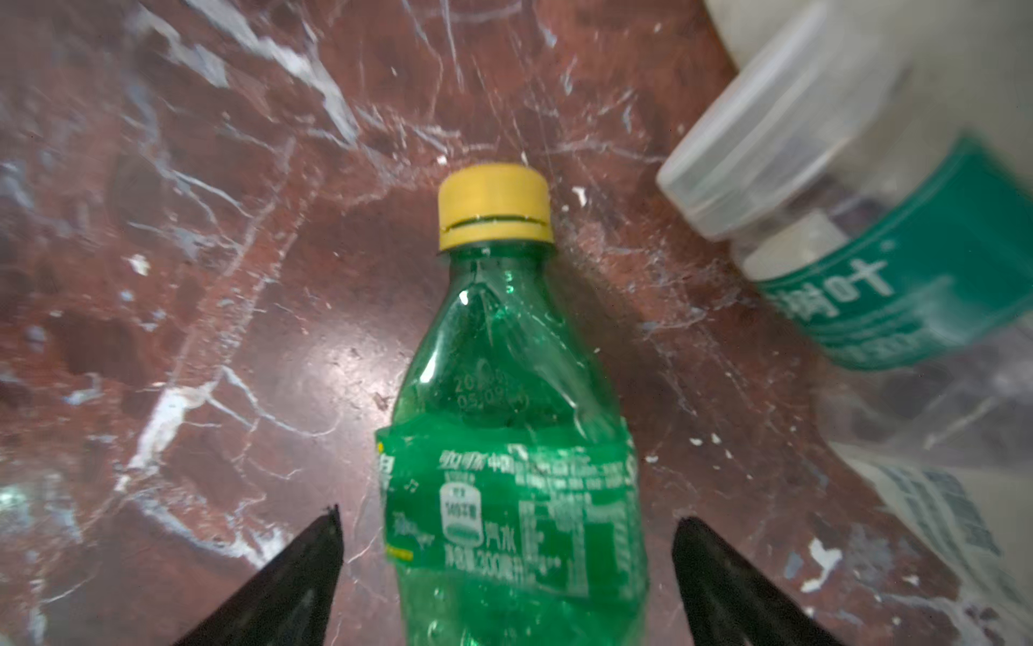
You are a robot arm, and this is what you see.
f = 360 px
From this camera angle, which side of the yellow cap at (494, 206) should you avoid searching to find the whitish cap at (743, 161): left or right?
left
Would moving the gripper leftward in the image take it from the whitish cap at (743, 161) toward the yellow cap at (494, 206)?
yes
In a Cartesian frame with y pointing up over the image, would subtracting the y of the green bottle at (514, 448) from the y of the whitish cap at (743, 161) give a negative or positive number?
positive
